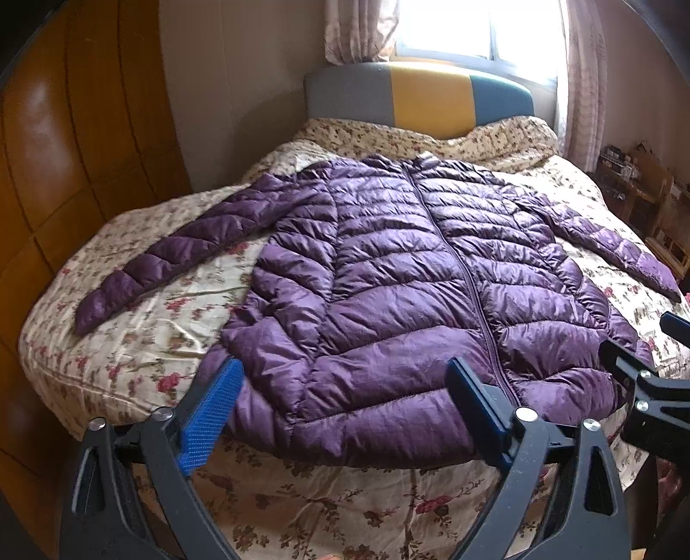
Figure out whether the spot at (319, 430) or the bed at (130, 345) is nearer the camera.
The spot at (319, 430).

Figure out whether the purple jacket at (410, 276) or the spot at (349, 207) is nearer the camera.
The purple jacket at (410, 276).

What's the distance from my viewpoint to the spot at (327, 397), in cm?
17.2 cm.

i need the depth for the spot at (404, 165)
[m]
0.540 m.

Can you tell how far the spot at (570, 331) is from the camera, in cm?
18.1 cm.

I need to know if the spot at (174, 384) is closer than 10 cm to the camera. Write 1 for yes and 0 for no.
0

